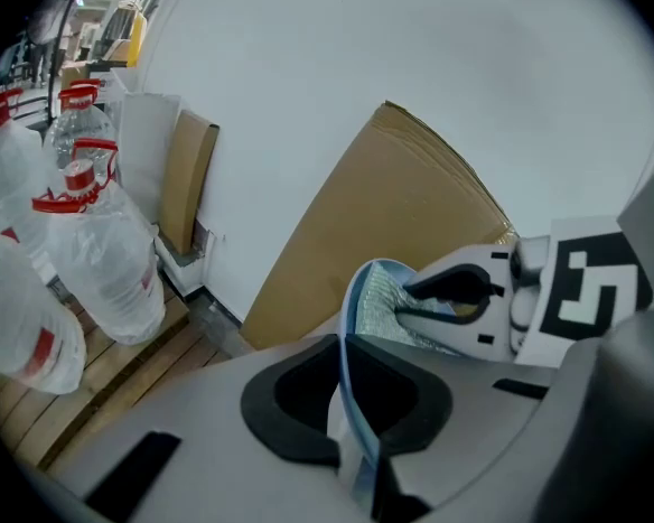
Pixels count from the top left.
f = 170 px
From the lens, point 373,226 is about 293 mm away.
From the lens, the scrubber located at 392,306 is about 158 mm away.
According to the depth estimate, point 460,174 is 199 mm from the camera.
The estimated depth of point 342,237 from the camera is 326 mm.
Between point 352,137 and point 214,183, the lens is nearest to point 352,137.
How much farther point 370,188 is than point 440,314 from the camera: 146 mm.
